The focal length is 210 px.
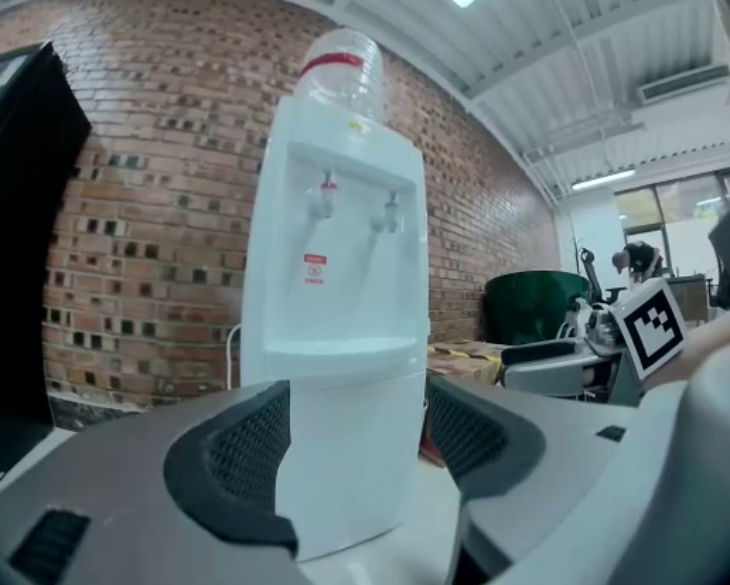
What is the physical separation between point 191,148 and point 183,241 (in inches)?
13.71

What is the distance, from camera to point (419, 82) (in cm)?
122.0

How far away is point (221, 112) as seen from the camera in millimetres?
560

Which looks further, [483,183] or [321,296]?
[483,183]

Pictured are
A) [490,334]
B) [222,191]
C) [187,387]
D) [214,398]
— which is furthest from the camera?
[490,334]

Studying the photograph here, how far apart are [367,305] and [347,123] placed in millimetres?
310

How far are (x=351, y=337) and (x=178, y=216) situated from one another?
68.5 cm

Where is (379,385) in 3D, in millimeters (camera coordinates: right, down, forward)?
(24, 148, 325)

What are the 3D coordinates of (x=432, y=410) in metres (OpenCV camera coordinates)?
(0.031, 0.055, 0.092)

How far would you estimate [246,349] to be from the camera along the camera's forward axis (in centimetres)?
23.3

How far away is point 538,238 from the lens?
251.3 cm

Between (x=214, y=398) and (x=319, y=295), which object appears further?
(x=319, y=295)

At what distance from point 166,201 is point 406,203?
0.743 m

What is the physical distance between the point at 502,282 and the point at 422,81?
1.695 meters

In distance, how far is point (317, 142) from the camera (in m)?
0.273

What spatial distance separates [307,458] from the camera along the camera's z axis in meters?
0.283

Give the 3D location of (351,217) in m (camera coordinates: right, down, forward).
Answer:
(-0.021, -0.121, 0.330)

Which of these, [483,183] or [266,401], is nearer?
[266,401]

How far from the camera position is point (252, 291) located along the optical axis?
239 mm

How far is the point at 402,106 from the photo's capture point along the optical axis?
1090 millimetres

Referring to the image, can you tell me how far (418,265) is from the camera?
14.61 inches

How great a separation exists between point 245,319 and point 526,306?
138.8 cm

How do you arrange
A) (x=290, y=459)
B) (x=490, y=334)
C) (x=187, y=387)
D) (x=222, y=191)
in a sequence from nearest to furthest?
(x=290, y=459) → (x=187, y=387) → (x=222, y=191) → (x=490, y=334)
